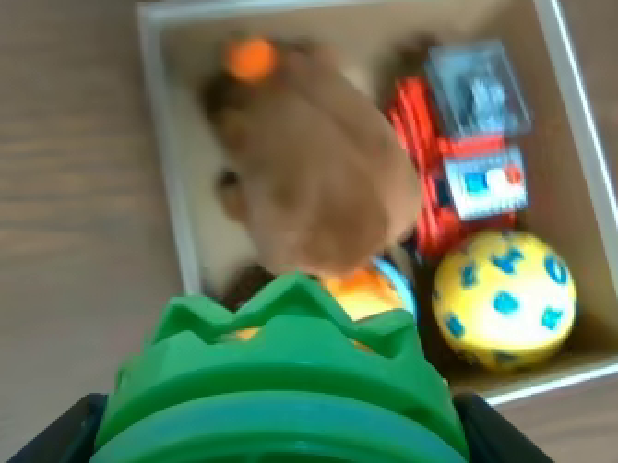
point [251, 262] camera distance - 0.33 meters
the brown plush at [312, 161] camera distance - 0.26 meters
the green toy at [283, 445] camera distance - 0.07 meters
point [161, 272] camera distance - 0.32 meters
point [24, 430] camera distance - 0.30 meters
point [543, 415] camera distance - 0.36 meters
